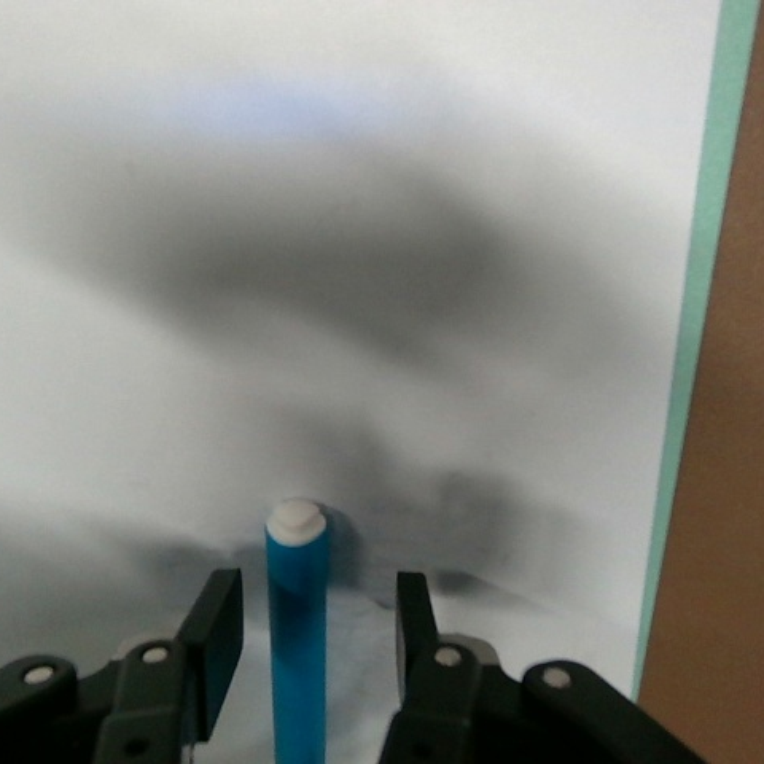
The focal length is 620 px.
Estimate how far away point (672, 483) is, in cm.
16.0
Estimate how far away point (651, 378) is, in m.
0.15
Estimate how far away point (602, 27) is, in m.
0.13
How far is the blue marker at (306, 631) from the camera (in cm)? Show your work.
Physical size ~ 1.5 cm
Edge pixels: (269, 631), (327, 631)
Size in pixels = 327 - 269 = 58 px
Distance from the camera = focal length * physical size / size in pixels = 620 * 1.5 / 58 = 16.0 cm
